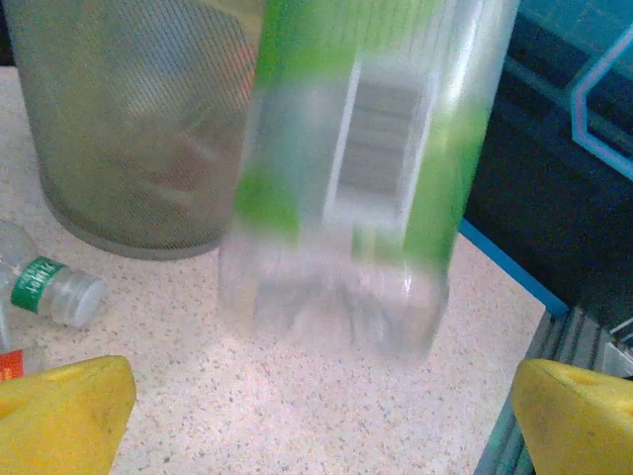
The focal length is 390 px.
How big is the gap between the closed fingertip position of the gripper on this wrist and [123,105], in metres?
0.239

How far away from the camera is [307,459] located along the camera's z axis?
306mm

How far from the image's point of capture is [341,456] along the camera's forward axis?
31.8 centimetres

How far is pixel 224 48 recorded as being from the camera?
9.07 inches

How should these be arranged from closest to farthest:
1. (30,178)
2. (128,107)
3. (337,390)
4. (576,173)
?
(128,107) < (337,390) < (30,178) < (576,173)

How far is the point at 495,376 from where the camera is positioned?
449 mm

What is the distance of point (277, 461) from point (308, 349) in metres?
0.105

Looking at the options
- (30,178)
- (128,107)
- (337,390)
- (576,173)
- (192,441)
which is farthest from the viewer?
(576,173)

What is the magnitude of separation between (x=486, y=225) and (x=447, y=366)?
1.118ft

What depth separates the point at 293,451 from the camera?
12.04 inches

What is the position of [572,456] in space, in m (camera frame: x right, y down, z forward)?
(0.049, 0.042, 0.073)

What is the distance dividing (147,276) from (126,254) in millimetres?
30

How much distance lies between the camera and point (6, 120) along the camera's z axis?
425 mm

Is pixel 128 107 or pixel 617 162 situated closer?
pixel 128 107

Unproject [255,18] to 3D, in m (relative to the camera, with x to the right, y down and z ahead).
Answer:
(-0.034, -0.121, 0.212)

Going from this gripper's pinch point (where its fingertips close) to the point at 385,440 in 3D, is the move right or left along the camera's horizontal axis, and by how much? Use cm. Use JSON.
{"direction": "right", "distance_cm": 6.0}

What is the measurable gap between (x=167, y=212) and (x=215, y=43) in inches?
6.23

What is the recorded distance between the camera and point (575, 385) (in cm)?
7.4

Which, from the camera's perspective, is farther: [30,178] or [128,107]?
[30,178]

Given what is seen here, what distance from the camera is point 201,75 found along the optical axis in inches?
9.58

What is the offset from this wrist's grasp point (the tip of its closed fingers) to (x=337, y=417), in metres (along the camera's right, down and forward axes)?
(0.018, 0.126, 0.247)

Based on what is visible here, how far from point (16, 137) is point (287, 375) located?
387mm

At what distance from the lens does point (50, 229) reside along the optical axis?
35.6 cm

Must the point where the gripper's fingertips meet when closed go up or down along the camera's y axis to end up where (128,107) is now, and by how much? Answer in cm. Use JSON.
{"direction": "up", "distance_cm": 12.0}

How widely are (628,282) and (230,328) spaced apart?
59.2cm

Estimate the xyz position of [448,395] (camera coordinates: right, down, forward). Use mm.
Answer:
(140, 167, 405)

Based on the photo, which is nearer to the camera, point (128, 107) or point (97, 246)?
point (128, 107)
